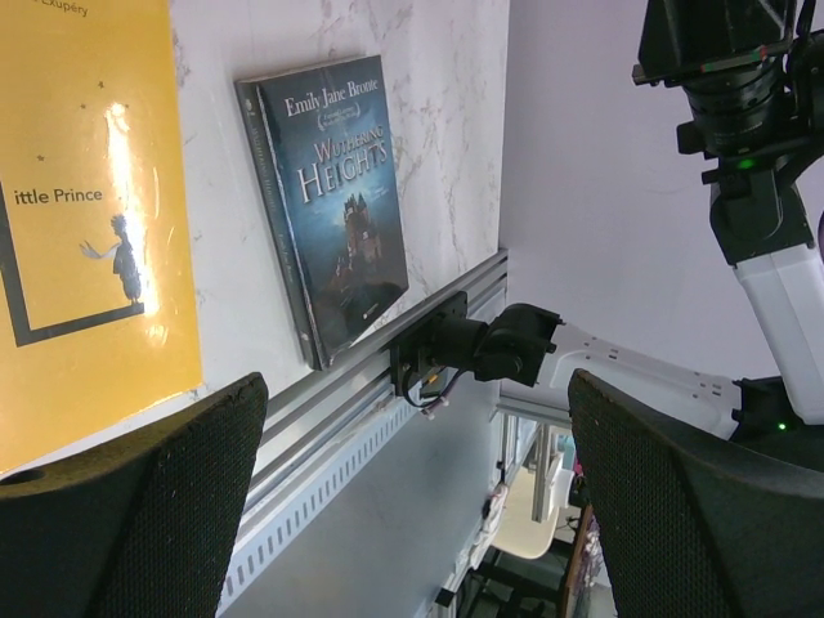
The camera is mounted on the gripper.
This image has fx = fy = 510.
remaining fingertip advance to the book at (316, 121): 9.6 inches
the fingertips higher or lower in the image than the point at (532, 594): higher
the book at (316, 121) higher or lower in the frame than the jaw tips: higher
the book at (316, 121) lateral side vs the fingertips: left
